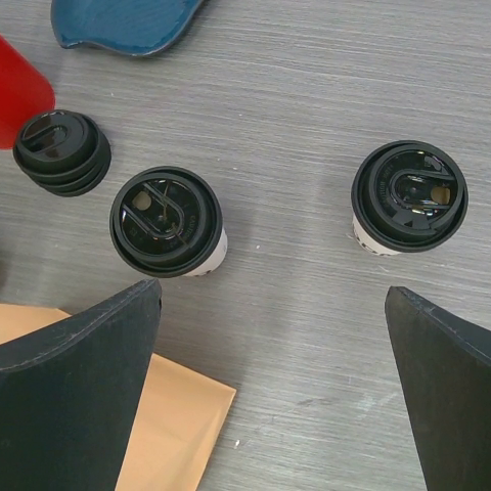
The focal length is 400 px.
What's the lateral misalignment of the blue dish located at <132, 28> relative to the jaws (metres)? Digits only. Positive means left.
0.170
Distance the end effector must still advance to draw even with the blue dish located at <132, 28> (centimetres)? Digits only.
40.8
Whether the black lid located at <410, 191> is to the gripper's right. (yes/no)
yes
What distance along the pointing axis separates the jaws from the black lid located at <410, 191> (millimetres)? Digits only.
141
